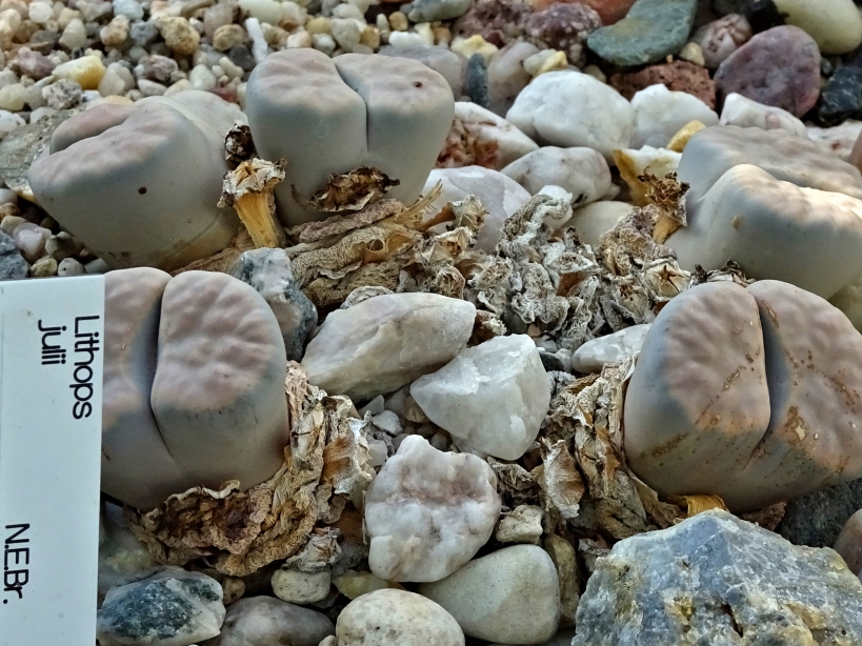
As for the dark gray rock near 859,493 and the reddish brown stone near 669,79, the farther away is the reddish brown stone.
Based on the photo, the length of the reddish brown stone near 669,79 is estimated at nineteen millimetres.
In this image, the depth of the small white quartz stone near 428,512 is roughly one hundred fifty-five millimetres.
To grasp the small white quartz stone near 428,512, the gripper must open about seventeen millimetres.
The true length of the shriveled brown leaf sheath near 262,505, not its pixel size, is twenty-eight millimetres.
